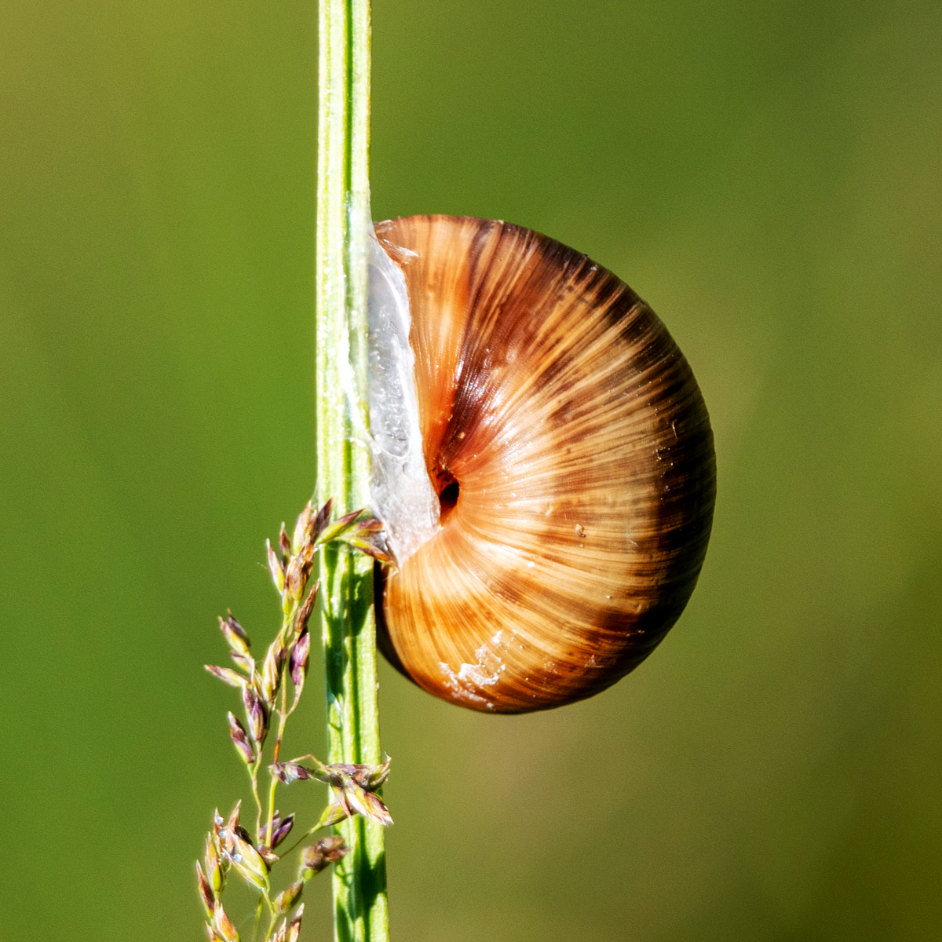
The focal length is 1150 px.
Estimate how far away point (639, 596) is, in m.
0.04
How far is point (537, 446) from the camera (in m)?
0.04
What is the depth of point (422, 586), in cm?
3.7
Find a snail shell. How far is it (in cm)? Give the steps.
Position in the image: (542, 472)
Edge pixels: (527, 231), (553, 706)
Size in the image = sqrt((553 - 527)**2 + (706 - 231)**2) = 476 px
Physical size ~ 1.5 cm
Depth = focal length * physical size / size in the image = 1150 * 1.5 / 476 = 3.6 cm
